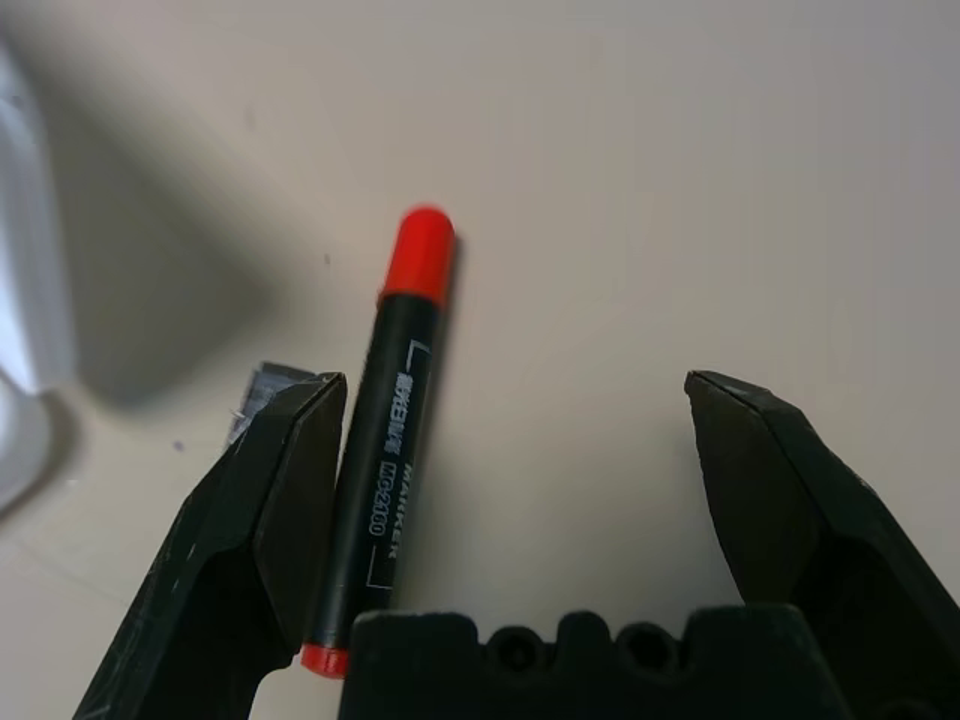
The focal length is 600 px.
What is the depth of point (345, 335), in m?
0.171
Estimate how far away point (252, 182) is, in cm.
18.9
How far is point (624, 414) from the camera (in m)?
0.168
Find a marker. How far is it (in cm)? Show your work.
Pixel: (378, 468)
Opposite edges: (336, 676), (431, 209)
Apparent span = sqrt((431 - 336)^2 + (676 - 209)^2) = 477 px
Real span ≈ 12.0 cm
Distance = focal length * real span / apparent span = 600 * 12.0 / 477 = 15.1 cm
